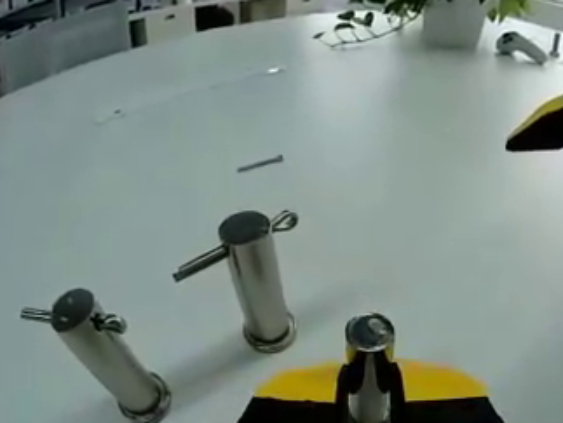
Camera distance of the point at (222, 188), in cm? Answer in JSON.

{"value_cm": 27.8}

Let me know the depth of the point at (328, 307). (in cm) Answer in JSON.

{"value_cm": 18.0}

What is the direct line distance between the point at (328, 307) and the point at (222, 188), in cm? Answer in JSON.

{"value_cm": 13.6}

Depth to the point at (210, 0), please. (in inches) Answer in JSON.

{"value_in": 110.5}

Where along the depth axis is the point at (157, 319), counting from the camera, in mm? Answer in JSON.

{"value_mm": 182}

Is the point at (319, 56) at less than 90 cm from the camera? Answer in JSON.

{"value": true}

